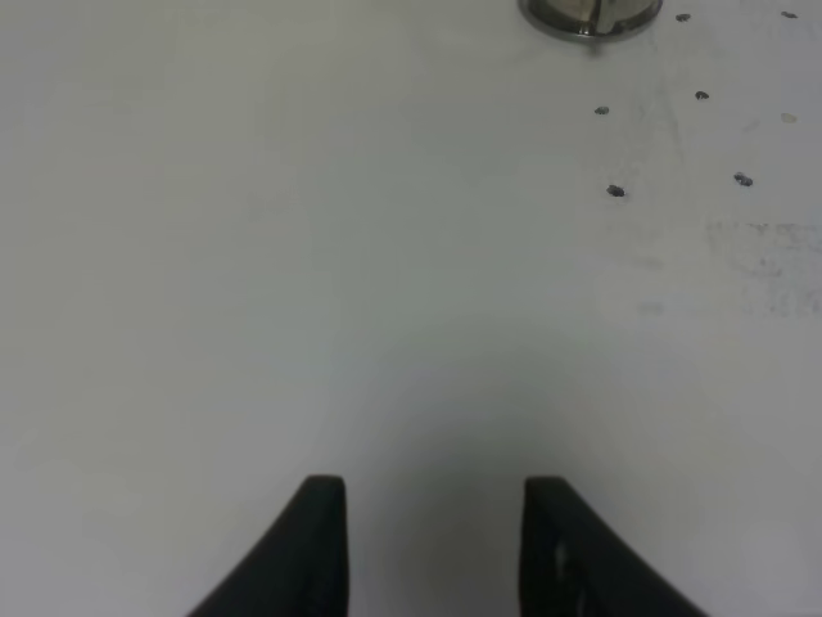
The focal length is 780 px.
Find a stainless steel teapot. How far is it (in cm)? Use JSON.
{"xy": [583, 25], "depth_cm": 48.0}
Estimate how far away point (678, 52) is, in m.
0.493
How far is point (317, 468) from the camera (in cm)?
33.8
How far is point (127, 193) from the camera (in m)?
0.421
